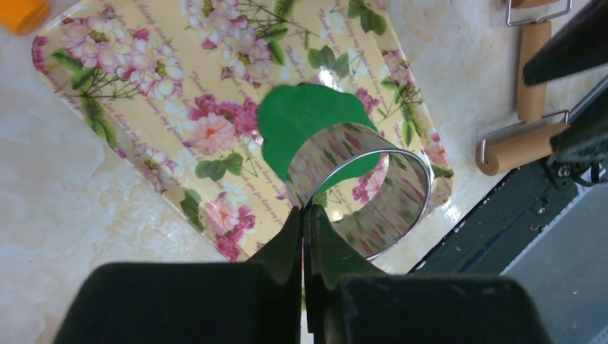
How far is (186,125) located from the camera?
224 mm

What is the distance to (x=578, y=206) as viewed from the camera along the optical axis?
41.4 centimetres

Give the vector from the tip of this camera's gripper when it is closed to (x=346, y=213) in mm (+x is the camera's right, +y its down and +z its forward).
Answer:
(36, 20, 146)

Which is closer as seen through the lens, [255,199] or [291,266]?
[291,266]

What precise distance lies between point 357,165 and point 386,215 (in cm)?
10.5

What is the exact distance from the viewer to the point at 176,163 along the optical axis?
23.1 centimetres

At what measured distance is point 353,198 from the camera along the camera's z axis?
0.960 ft

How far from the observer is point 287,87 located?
0.770 ft

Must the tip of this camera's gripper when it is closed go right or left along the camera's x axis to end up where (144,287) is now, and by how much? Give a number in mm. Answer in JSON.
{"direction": "left", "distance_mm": 17}

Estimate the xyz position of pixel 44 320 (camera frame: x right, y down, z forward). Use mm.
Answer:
(-207, 117, 240)

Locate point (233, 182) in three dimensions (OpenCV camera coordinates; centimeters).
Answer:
(-6.1, 0.8, 25.0)

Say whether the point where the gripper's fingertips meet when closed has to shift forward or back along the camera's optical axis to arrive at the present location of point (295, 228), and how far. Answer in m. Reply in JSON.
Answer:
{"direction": "back", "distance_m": 0.036}

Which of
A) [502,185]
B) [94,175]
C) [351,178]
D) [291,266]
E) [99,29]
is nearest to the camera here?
[291,266]

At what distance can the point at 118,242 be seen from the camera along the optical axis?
0.239 meters

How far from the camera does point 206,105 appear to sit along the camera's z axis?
0.734ft

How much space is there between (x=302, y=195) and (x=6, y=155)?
0.655 ft

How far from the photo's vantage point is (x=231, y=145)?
0.239 meters

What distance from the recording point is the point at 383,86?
26.5cm

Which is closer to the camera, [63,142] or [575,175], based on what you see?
[63,142]

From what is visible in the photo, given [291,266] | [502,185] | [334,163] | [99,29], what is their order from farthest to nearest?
1. [502,185]
2. [99,29]
3. [334,163]
4. [291,266]

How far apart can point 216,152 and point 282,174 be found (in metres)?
0.056

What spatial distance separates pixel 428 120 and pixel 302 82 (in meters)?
0.121

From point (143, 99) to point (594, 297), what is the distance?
710 mm

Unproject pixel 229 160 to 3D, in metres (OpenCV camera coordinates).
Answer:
(-0.063, -0.009, 0.242)

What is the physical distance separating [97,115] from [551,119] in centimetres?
44.0

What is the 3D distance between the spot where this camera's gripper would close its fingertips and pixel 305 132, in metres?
0.112

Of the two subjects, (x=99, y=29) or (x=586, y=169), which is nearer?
(x=99, y=29)
